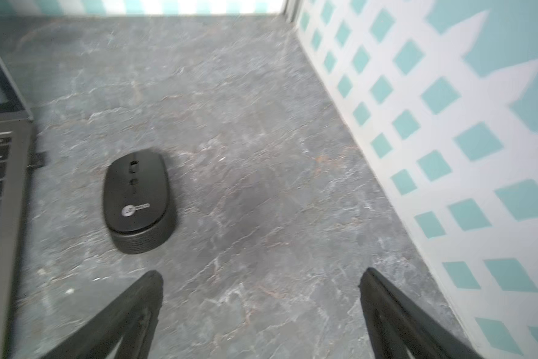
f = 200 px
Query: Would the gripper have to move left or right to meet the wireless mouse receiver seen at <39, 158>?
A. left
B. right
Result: A
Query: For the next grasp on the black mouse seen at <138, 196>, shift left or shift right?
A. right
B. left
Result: B
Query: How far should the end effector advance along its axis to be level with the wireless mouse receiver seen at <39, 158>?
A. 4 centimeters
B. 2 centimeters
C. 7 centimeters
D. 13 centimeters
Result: D
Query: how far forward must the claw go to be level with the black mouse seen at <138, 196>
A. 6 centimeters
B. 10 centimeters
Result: B
